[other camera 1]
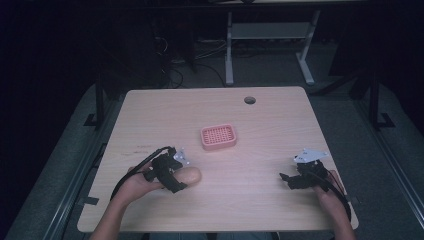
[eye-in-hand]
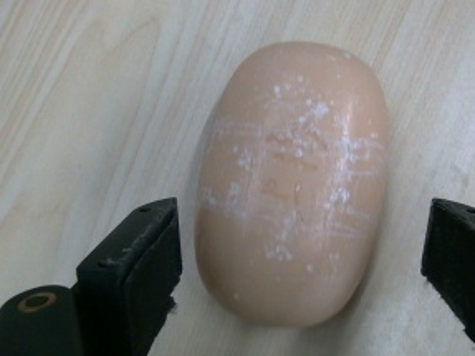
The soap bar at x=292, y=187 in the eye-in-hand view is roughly 5.8 cm across.
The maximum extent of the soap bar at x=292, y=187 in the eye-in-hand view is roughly 8.7 cm.
